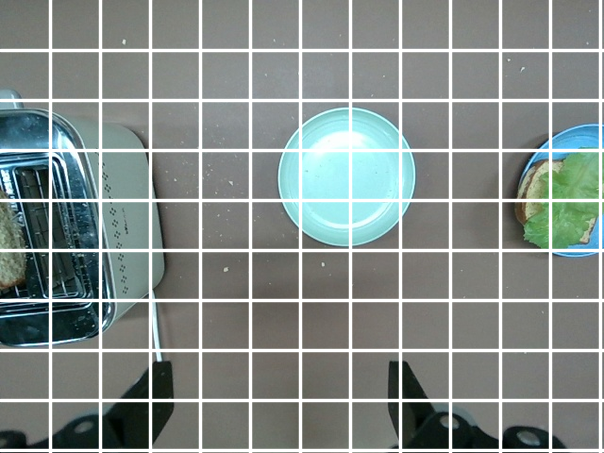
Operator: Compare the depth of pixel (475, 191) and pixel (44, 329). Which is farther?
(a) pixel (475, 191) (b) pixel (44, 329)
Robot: a
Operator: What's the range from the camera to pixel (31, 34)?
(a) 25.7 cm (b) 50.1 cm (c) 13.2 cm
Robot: b
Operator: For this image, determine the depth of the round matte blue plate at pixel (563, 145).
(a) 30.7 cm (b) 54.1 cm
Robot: b
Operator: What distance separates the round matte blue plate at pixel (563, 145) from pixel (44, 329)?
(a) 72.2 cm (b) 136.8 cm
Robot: a
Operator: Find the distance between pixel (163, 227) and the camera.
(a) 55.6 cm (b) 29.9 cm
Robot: a
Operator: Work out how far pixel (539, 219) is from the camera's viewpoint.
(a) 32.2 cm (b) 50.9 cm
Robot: b
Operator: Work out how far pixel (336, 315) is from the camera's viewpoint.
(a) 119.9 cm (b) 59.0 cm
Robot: b
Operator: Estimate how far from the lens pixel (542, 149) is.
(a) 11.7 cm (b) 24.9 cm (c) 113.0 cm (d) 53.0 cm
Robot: d
